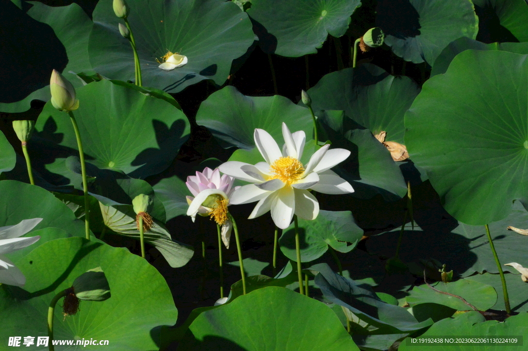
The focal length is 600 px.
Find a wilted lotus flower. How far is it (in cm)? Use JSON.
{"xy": [212, 198], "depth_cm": 108.1}
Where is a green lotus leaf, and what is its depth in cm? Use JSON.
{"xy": [269, 324], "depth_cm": 98.2}
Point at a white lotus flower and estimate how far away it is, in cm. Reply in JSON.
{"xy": [287, 178], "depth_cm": 98.0}
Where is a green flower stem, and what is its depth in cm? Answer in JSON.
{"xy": [84, 175], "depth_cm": 109.8}
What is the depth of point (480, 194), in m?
1.297
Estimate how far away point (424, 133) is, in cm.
136.8
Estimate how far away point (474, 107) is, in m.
1.328
